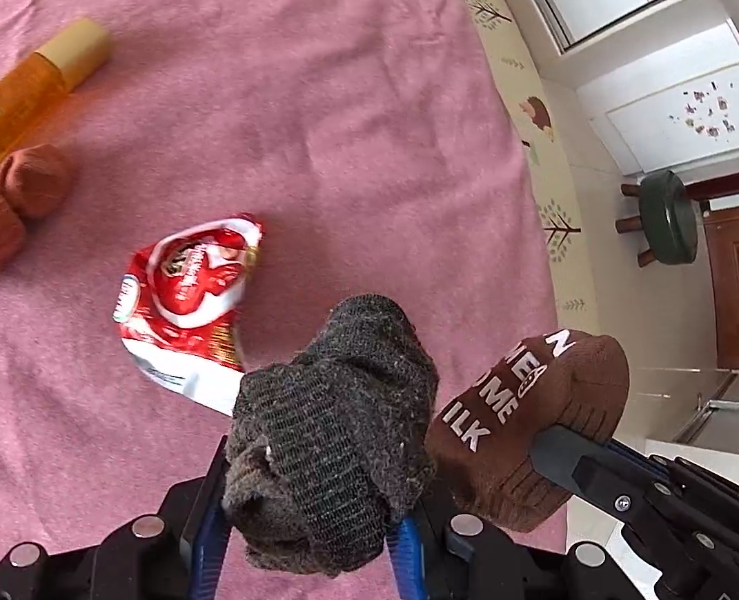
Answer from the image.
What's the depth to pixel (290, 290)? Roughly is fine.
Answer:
224 millimetres
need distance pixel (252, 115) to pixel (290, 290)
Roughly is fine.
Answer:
107 millimetres
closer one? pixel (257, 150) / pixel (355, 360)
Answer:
pixel (355, 360)
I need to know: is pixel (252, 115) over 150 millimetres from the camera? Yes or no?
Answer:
yes
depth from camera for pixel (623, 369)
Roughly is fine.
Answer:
134 millimetres
